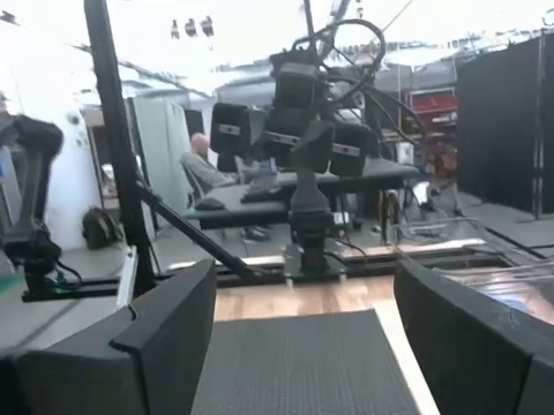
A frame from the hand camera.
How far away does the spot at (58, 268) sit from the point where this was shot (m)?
around 0.84 m
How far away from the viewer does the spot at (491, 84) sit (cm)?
around 427 cm
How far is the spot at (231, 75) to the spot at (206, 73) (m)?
around 0.31 m
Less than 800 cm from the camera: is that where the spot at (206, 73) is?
yes
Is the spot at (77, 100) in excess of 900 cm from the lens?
no
